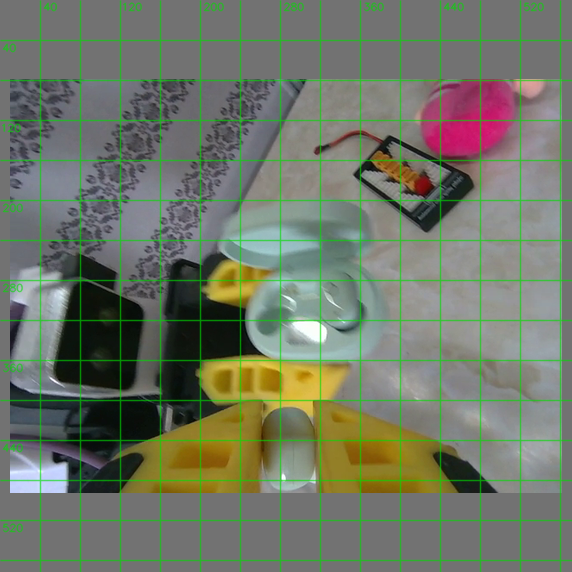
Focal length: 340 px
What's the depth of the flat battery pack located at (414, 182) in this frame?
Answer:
37.6 centimeters.
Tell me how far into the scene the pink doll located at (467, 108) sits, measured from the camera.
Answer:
31.8 centimeters.
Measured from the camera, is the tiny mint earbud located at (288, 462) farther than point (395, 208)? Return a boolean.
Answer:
False
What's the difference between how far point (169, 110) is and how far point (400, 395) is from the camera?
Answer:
26.4 centimeters.
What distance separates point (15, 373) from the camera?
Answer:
12.1 centimeters.
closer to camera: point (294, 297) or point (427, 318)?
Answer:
Point (294, 297).
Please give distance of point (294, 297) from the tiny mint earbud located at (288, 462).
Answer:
7.1 centimeters.
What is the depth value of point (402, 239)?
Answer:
38.6 centimeters.
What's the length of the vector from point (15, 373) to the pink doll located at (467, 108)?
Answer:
39.0 centimeters.
